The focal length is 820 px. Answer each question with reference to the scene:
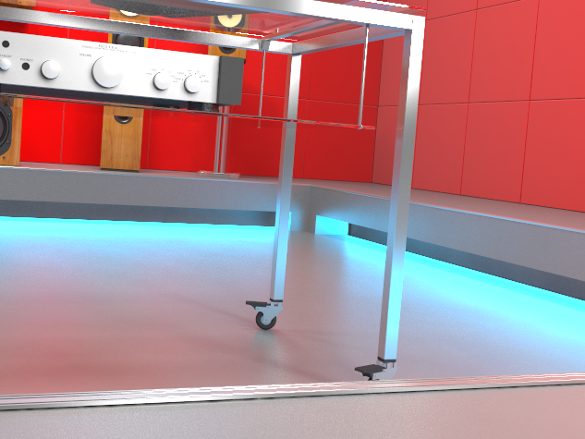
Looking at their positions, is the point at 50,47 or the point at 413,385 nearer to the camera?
the point at 413,385

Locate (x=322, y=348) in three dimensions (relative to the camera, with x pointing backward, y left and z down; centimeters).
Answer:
(-181, -6, 28)

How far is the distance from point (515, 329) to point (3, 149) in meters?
2.68

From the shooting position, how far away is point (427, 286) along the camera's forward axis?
2.82 m

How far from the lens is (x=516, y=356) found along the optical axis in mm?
1891

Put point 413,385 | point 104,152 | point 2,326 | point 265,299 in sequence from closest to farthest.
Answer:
point 413,385 < point 2,326 < point 265,299 < point 104,152

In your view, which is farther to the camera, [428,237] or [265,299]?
[428,237]

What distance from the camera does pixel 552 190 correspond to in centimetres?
382

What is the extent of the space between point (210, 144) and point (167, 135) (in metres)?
0.27

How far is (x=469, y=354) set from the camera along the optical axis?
1872 millimetres

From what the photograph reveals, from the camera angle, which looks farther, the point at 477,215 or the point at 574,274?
the point at 477,215

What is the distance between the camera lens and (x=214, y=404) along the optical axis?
1.88ft

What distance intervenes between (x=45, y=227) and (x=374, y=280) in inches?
62.9

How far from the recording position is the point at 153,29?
5.74 ft

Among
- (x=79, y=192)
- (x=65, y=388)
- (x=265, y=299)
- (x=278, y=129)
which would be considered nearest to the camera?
(x=65, y=388)

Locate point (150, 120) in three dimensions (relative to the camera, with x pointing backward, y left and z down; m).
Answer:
(-4.77, 0.84, -0.58)

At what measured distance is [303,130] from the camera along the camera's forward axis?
5164 mm

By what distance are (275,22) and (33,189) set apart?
96.7 inches

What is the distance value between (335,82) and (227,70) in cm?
397

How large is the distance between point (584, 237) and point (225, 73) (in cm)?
158

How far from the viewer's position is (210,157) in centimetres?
494

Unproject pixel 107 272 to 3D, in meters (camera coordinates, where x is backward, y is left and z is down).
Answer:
(-2.58, 0.59, 0.17)

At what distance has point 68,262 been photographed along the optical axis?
2.72m
